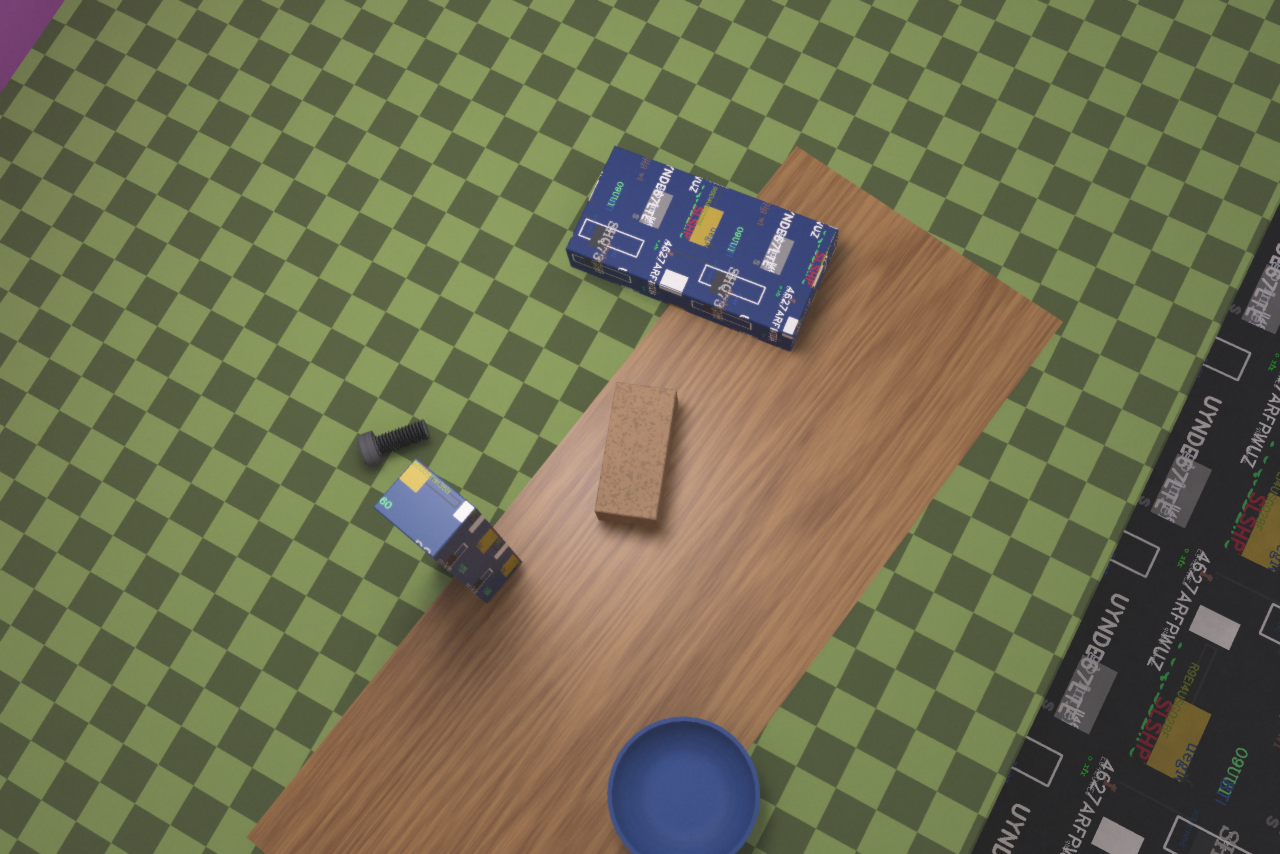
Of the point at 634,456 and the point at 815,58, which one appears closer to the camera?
the point at 634,456

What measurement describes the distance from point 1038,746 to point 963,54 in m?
0.82

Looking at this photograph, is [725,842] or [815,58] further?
[815,58]

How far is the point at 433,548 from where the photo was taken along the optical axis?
87.4 centimetres

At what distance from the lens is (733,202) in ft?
3.55

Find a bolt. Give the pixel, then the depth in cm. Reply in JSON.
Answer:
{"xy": [390, 441], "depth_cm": 107.5}

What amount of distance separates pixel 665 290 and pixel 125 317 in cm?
41.9

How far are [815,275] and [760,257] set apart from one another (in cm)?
4.2

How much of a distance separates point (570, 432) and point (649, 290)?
120 millimetres

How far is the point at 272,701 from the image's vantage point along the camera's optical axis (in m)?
1.05

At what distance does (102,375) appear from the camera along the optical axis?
1.12 m

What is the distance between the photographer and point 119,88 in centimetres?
118.6

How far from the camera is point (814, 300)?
3.604ft

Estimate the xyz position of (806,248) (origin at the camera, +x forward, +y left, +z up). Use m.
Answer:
(1.070, -0.121, 0.130)

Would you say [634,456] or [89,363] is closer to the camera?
[634,456]

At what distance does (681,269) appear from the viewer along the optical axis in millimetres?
1072

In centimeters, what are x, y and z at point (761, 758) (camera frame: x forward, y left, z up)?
(101.6, -8.4, -22.9)

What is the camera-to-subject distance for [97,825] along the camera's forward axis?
1.03 meters
